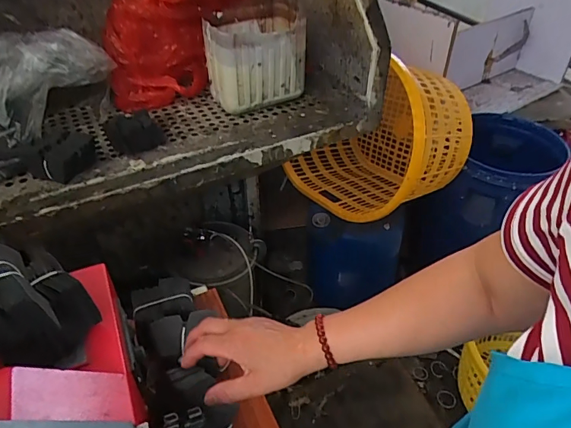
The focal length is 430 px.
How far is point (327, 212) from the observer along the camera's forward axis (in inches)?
50.95

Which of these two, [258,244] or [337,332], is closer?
[337,332]

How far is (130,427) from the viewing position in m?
0.355

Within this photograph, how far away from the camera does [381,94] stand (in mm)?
925

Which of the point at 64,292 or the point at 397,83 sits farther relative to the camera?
the point at 397,83

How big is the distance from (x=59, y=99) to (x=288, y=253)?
992 millimetres

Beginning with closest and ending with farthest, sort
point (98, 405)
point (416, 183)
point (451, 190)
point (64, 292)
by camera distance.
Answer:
point (98, 405), point (64, 292), point (416, 183), point (451, 190)

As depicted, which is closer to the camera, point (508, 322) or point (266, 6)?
point (508, 322)

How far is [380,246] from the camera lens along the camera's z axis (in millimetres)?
1293

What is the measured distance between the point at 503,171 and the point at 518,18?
717mm

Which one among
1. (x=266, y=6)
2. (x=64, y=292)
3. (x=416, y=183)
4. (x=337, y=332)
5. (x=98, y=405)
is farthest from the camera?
(x=416, y=183)

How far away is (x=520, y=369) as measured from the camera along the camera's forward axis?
19.7cm

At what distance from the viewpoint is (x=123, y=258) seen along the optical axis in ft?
4.616

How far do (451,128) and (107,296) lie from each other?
0.964 m

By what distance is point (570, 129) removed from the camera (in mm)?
1585

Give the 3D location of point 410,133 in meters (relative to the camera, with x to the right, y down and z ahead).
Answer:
(0.395, -0.256, 1.368)

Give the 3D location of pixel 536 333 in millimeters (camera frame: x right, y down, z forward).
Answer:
(137, 65, 236)

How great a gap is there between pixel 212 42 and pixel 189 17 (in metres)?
0.097

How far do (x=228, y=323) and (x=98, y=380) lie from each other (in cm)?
14.4

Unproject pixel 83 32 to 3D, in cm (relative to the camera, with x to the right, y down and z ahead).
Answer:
(-47.0, -42.3, 100.6)

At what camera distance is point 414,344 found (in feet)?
1.407

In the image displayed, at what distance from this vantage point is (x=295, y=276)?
1743 millimetres

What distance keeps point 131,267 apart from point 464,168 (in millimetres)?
1081
